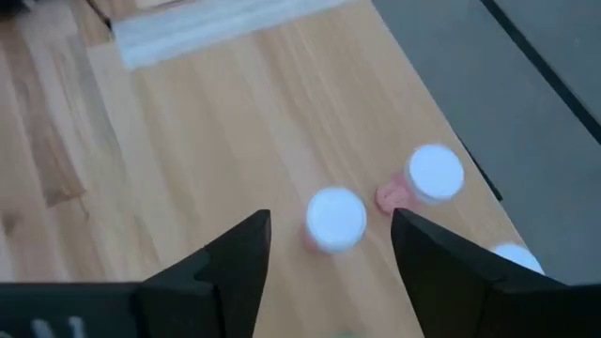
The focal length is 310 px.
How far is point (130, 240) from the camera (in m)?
0.317
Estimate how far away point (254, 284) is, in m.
0.083
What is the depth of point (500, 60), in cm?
145.7
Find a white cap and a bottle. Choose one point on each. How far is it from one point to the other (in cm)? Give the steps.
White cap: at (336, 214), depth ≈ 13.2 cm
Bottle: at (428, 182), depth ≈ 14.0 cm
Offset in the image plane ≈ 4.5 cm
Depth offset = 14.0 - 13.2 = 0.8 cm
Straight-line distance = √(offset in the image plane² + depth offset²) = √(4.5² + 0.8²) = 4.6 cm
